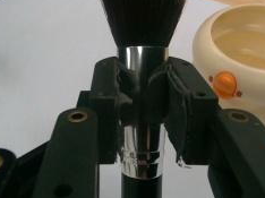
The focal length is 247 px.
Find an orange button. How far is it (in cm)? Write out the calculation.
Location: (223, 85)
Edge pixels: (224, 71), (224, 97)
Span in pixels = 97 - 71 = 26 px
True span: about 2.0 cm
Depth = focal length * true span / span in pixels = 247 * 2.0 / 26 = 19.0 cm
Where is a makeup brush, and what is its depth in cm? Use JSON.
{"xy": [142, 45], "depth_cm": 9.3}
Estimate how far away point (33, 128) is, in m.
0.289
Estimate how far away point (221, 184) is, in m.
0.068
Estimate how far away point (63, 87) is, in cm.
32.4
